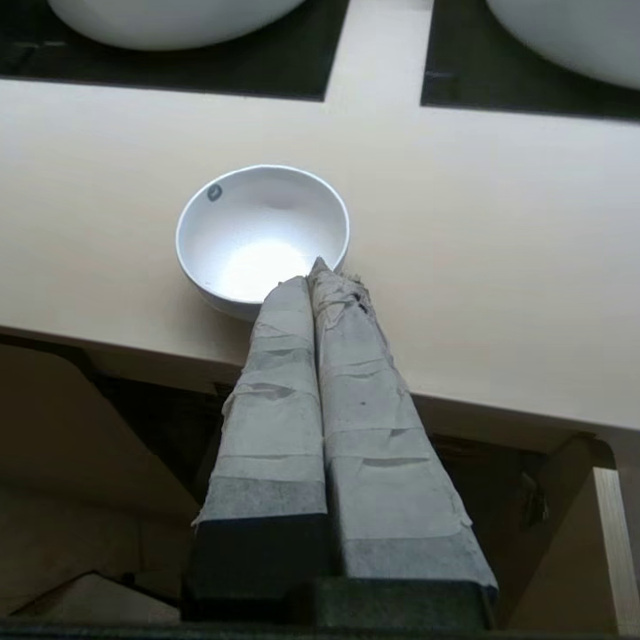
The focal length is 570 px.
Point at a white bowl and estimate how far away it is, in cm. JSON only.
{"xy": [264, 219], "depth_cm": 39.1}
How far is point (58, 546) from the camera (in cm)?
119.7
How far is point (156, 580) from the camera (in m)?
1.153
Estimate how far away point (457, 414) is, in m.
0.356
